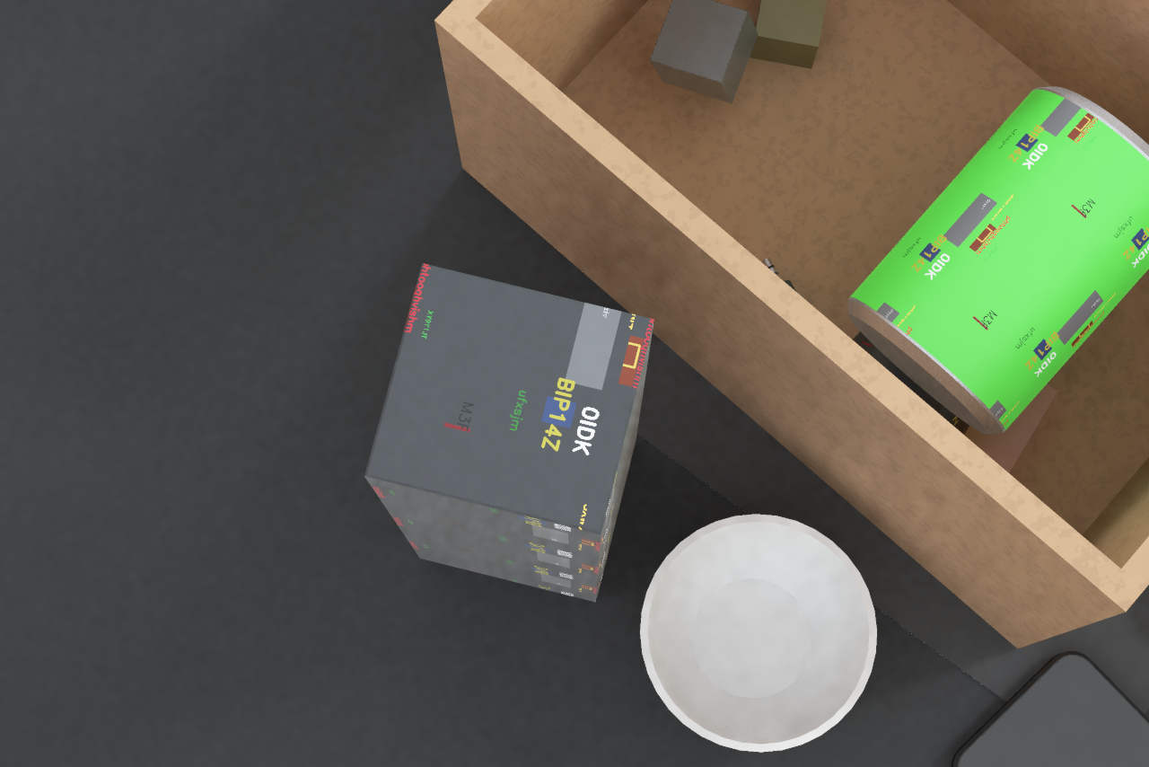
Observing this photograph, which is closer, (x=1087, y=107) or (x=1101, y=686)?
(x=1087, y=107)

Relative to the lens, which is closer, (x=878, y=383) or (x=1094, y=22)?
(x=878, y=383)

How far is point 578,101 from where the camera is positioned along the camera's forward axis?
0.880m

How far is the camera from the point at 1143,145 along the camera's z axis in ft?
2.392

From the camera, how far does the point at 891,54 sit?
0.883m

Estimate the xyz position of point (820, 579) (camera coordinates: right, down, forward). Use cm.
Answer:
(9.7, 7.8, 83.0)

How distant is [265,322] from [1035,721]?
34.9 centimetres

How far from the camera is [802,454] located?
2.756 ft

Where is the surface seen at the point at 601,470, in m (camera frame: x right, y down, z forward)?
(0.008, 0.026, 0.629)

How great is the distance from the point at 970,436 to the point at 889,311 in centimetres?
11.6

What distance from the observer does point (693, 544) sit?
0.815 m

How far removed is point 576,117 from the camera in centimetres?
70.4

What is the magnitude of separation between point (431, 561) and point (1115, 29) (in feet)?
1.110

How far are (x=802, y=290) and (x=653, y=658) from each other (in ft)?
0.546

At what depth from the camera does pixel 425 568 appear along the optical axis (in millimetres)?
846

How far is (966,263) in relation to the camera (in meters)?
0.732
